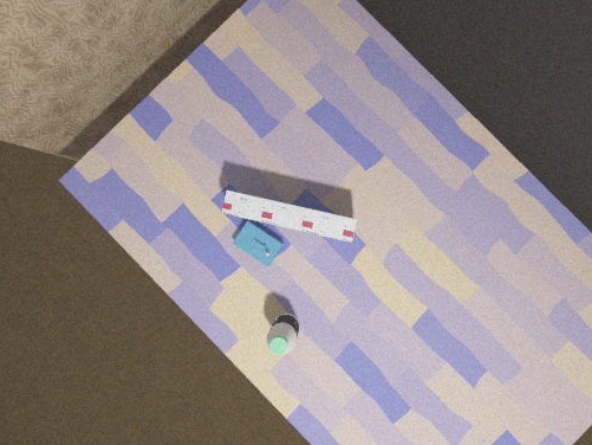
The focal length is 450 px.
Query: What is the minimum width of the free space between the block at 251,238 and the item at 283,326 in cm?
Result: approx. 10 cm
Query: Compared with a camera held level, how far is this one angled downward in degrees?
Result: approx. 86 degrees
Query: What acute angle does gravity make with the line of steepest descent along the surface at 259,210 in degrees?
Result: approx. 90 degrees
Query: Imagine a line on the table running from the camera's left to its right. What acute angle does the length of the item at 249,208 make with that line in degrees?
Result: approx. 13 degrees
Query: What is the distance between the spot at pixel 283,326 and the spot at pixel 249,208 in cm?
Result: approx. 22 cm
